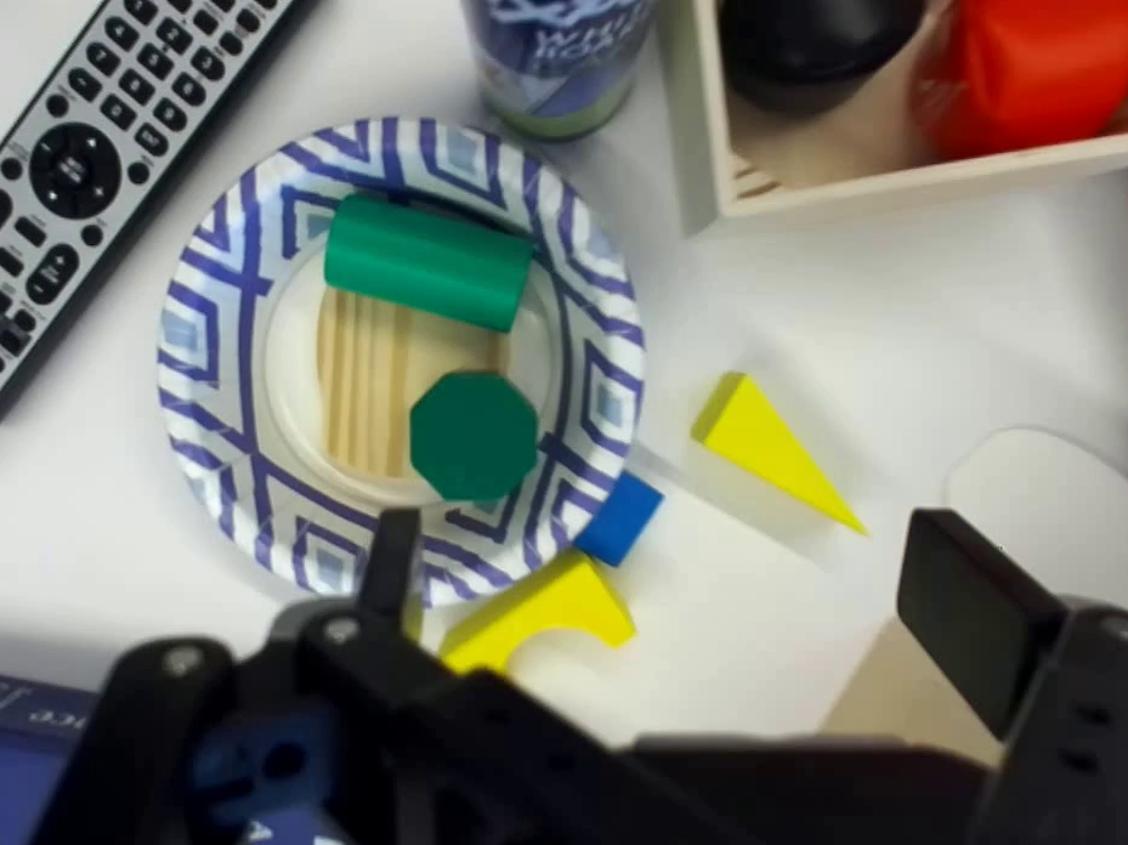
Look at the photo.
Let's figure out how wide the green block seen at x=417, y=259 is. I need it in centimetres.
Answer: approximately 2.9 cm
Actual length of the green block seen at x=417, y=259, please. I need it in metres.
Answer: approximately 0.062 m
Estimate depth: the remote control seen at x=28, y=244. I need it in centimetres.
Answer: approximately 29.0 cm
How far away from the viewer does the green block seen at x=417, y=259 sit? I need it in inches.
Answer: approximately 10.8 in
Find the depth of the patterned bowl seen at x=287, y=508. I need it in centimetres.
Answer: approximately 29.4 cm
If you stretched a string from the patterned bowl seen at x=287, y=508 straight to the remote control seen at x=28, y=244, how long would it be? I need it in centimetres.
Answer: approximately 12.0 cm
